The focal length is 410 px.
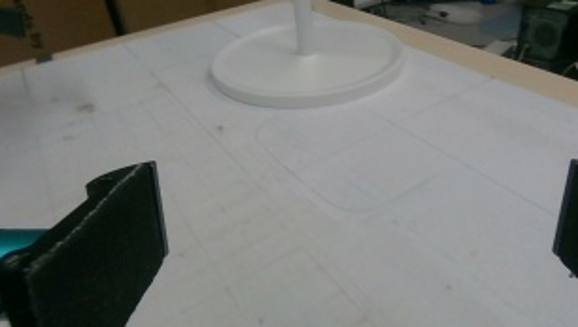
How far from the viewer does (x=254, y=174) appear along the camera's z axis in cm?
29.8

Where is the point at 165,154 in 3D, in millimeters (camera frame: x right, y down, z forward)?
(-98, -8, 335)

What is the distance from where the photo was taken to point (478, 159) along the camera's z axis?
0.281m

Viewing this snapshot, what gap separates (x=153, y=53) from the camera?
20.86 inches

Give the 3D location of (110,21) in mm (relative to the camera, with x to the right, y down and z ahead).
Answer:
(-768, -614, 1816)

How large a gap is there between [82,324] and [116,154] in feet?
0.990

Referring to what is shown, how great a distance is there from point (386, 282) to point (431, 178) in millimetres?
93

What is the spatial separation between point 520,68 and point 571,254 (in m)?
0.362

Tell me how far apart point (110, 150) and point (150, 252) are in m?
0.293

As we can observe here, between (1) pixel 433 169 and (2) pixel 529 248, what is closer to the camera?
(2) pixel 529 248

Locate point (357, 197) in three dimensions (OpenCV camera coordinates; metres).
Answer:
(0.045, 0.022, 0.265)

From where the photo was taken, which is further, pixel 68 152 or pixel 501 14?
pixel 501 14

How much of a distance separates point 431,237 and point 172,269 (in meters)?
0.147

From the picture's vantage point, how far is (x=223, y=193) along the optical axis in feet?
0.934

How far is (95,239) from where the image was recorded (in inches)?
2.69

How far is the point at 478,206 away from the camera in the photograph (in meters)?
0.244

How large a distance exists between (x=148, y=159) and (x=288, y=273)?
167mm

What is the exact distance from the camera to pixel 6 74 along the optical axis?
525 millimetres

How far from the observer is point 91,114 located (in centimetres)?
41.0

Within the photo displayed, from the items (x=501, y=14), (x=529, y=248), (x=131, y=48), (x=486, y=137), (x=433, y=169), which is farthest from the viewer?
(x=501, y=14)

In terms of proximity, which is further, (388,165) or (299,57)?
(299,57)

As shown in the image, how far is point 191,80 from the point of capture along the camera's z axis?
17.66 inches

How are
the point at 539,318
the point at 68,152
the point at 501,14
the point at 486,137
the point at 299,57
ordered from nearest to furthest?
the point at 539,318
the point at 486,137
the point at 68,152
the point at 299,57
the point at 501,14
